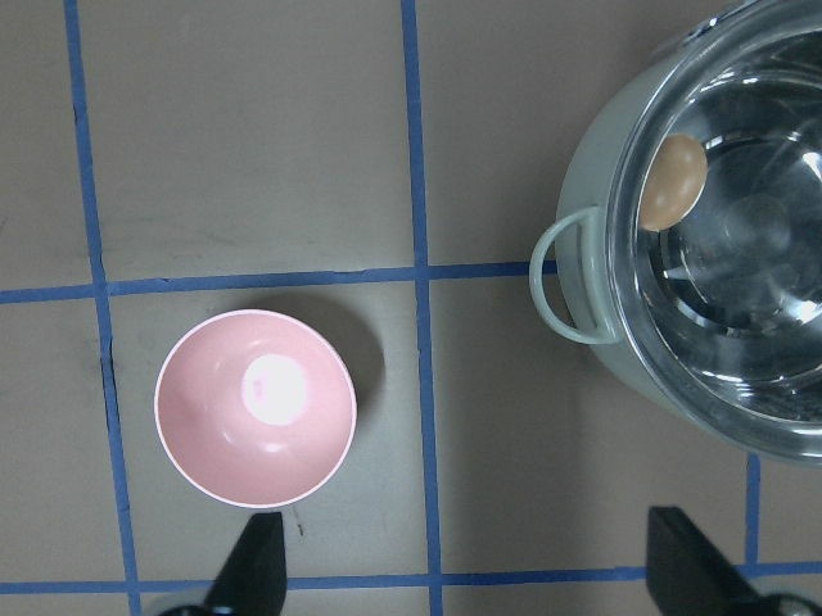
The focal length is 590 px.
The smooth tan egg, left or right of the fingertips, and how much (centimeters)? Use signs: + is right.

14.0

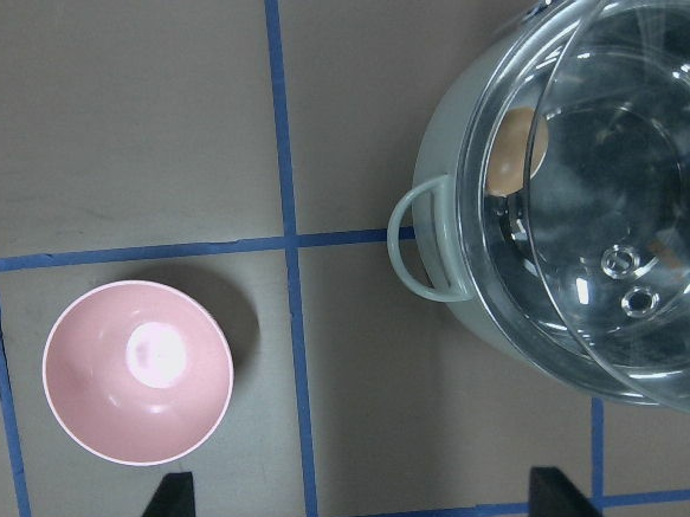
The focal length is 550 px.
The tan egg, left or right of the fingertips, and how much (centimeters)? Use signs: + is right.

11.1

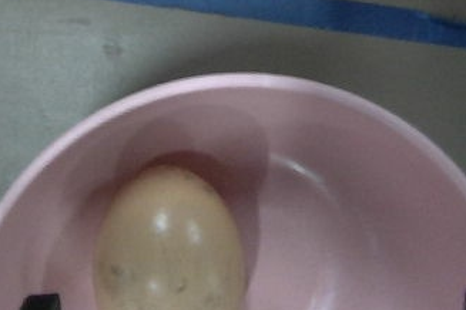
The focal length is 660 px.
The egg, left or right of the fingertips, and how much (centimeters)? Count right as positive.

-2.2

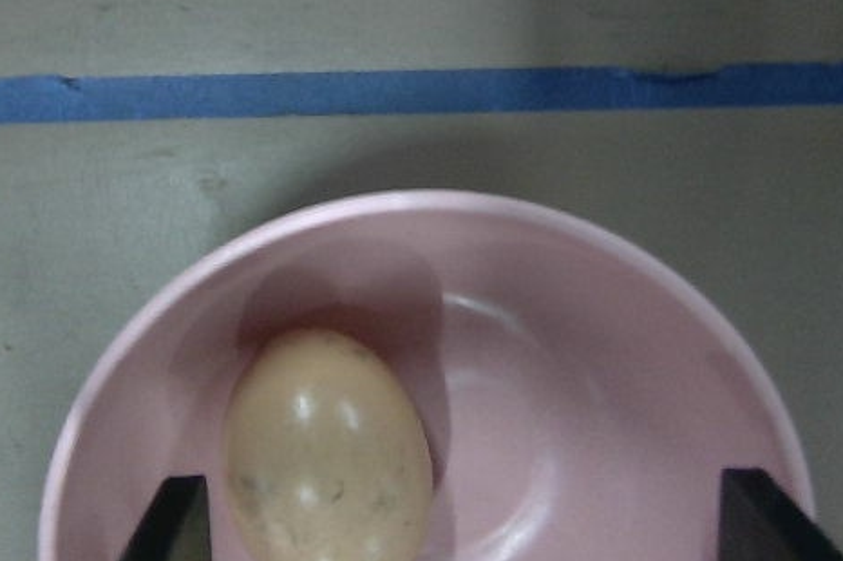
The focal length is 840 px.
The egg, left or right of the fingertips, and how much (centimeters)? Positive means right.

-2.5

